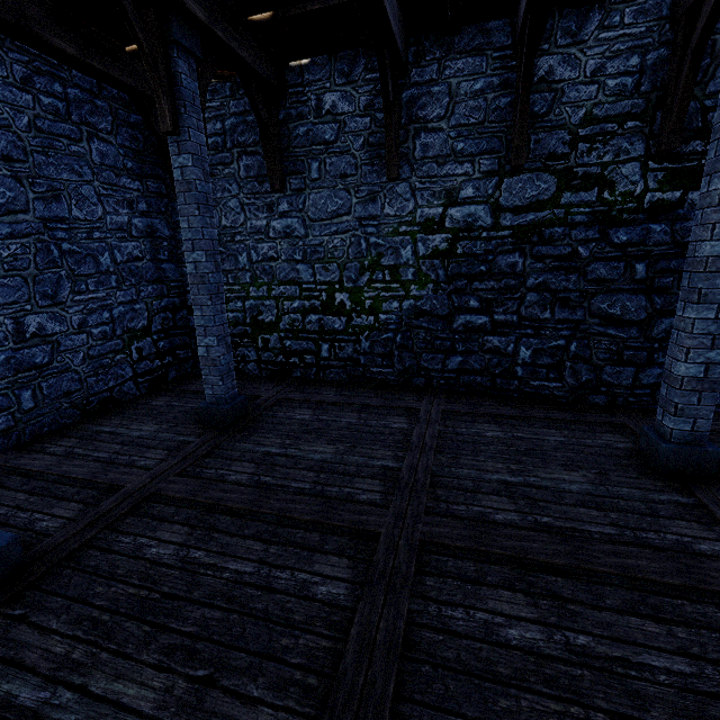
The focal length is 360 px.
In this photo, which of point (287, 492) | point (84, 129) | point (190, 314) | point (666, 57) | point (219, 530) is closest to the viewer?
point (219, 530)

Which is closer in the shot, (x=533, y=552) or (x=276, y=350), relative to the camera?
(x=533, y=552)

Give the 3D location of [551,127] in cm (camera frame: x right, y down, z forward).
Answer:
(302, -366, 567)

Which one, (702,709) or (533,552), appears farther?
(533,552)

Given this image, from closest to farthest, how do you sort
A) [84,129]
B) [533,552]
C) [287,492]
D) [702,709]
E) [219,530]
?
[702,709], [533,552], [219,530], [287,492], [84,129]

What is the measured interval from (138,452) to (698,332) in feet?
22.4

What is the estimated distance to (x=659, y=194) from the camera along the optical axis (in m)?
5.51

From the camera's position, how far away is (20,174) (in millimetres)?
5258

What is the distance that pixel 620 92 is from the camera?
534cm

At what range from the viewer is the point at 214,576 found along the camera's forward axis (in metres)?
2.96

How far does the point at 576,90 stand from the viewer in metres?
5.47

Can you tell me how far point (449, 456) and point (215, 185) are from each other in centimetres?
700

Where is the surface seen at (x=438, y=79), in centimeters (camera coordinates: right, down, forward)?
(129, -462, 592)

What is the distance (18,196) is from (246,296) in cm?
379

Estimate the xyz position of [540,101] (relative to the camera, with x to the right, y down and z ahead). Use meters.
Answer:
(2.82, -4.03, 5.62)

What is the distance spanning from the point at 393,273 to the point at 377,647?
5.82 meters

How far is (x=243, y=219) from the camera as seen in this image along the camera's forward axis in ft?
24.6

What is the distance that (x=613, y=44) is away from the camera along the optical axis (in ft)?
17.1

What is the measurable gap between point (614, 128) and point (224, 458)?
24.5 ft

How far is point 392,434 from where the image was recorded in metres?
5.29

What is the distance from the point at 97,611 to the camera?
2676 mm

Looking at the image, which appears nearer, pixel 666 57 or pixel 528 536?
pixel 528 536

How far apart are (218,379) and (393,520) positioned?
3.45 m
